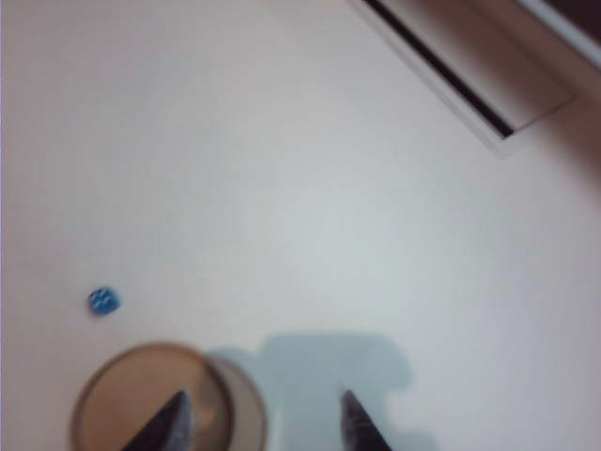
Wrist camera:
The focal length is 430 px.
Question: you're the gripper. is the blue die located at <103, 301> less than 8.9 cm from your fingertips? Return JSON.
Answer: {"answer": false}

